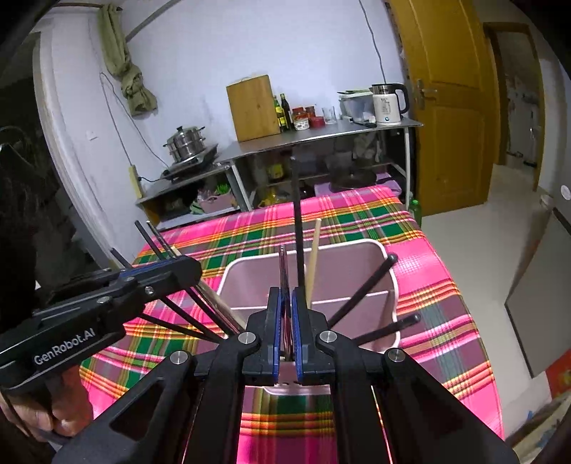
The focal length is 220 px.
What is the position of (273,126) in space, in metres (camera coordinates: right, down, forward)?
(-0.071, -0.761, 1.344)

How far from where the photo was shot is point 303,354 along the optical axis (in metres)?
0.073

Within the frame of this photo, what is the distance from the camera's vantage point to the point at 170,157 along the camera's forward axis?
1532 millimetres

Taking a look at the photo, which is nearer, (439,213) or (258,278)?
(258,278)

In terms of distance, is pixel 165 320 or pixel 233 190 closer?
pixel 165 320

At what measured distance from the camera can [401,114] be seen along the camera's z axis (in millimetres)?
1040

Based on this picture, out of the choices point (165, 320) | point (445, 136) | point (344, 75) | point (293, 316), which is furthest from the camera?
point (344, 75)

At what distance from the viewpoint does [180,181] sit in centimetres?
119.2

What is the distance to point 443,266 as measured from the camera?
0.932 feet

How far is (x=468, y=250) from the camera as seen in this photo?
41.14 inches

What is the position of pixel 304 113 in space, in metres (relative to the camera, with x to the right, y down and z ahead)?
(0.137, -0.850, 1.300)

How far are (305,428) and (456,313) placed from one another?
0.788 feet

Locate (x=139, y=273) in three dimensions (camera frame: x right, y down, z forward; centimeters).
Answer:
(-7.9, 1.9, 10.0)

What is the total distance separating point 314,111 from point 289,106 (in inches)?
6.99

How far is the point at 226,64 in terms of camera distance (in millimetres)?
1137

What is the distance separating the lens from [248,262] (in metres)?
0.219

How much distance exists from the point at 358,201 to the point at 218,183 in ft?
3.238

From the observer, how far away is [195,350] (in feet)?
0.956

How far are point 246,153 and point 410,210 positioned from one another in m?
1.066

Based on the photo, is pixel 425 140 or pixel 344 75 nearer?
pixel 425 140

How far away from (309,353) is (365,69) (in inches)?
66.95

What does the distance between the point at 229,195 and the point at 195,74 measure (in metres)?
0.999

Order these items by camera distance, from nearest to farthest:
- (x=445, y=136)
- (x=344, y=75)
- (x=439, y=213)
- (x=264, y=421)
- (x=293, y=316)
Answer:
(x=293, y=316)
(x=264, y=421)
(x=445, y=136)
(x=344, y=75)
(x=439, y=213)
